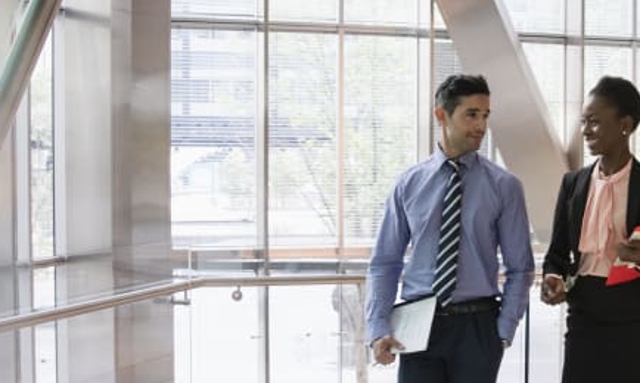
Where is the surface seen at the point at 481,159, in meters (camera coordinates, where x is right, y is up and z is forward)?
(0.53, 0.10, 3.60)

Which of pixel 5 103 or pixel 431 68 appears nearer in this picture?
pixel 5 103

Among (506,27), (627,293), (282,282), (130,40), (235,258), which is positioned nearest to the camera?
(627,293)

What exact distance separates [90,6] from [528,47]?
1091cm

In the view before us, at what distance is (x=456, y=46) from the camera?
11880mm

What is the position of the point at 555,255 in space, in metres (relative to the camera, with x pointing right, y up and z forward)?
(0.76, -0.21, 3.52)

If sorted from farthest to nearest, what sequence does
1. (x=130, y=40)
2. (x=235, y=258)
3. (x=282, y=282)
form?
(x=235, y=258) → (x=130, y=40) → (x=282, y=282)

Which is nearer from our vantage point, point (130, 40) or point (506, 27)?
point (130, 40)

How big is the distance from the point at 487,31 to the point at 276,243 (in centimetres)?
533

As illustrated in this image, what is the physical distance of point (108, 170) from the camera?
8634 millimetres

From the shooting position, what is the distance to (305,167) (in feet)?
52.0

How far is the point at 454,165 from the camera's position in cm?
353

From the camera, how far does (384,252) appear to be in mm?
3691

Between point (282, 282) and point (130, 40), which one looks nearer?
point (282, 282)

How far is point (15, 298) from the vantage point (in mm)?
7486

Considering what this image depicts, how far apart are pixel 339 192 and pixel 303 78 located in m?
1.69

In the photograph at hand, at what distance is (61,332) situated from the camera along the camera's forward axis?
6143 millimetres

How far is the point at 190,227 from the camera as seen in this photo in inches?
599

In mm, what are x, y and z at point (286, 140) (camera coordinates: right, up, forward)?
(-447, 710, 15782)

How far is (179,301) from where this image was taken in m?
5.64

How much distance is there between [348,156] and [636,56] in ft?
22.3

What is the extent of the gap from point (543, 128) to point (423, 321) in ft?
29.6

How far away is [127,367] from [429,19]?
35.5ft
